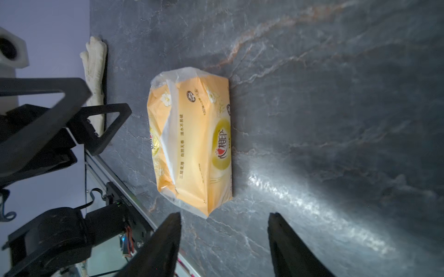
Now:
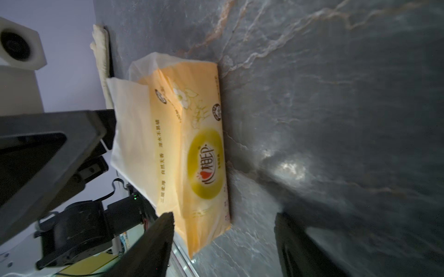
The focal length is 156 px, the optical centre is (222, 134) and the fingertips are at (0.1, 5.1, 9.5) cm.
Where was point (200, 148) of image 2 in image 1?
[219, 131]
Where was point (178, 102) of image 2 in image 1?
[208, 99]
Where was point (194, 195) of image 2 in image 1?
[212, 166]
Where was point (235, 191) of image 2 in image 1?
[237, 168]
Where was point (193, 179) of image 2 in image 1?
[213, 153]
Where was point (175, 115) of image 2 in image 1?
[200, 109]
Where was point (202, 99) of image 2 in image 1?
[221, 99]
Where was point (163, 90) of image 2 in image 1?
[197, 91]
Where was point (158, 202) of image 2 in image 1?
[177, 178]
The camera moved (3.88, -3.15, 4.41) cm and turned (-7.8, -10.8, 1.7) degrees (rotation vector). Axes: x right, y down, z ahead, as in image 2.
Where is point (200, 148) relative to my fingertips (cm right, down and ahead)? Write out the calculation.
Same point in image 1: (219, 131)
Lens distortion: small
With the camera's turn undone = (219, 131) rotated by (7.8, 10.8, -1.7) degrees = (248, 109)
Shift in x = 248 - 200 = 48 px
Pixels from centre = 248 - 222 = 26 px
Depth = (focal length * move right - pixels from centre * move ahead) / shift = (156 * 3.88 - 26 * 4.41) / 48 = (605.28 - 114.66) / 48 = 490.62 / 48 = 10.2 cm
Right of the camera = (x - centre x) * depth / focal length = (200 - 222) * 10.2 / 156 = -1.4 cm
Down from the camera = (y - centre y) * depth / focal length = (148 - 134) * 10.2 / 156 = 0.9 cm
From the fingertips = (right, down, depth) - fingertips = (-1.4, 0.9, 10.2) - (0.1, 5.1, 9.5) = (-1.5, -4.2, 0.7) cm
Between the fingers? no
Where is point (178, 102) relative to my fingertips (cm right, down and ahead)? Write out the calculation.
Same point in image 1: (208, 99)
Lens distortion: small
With the camera's turn undone = (208, 99) rotated by (7.8, 10.8, -1.7) degrees = (236, 76)
Shift in x = 236 - 178 = 58 px
Pixels from centre = 236 - 222 = 14 px
Depth = (focal length * move right - pixels from centre * move ahead) / shift = (156 * 3.88 - 14 * 4.41) / 58 = (605.28 - 61.74) / 58 = 543.54 / 58 = 9.4 cm
Right of the camera = (x - centre x) * depth / focal length = (178 - 222) * 9.4 / 156 = -2.7 cm
Down from the camera = (y - centre y) * depth / focal length = (102 - 134) * 9.4 / 156 = -1.9 cm
From the fingertips = (right, down, depth) - fingertips = (-2.7, -1.9, 9.4) - (0.1, 5.1, 9.5) = (-2.8, -7.0, -0.1) cm
Between the fingers? no
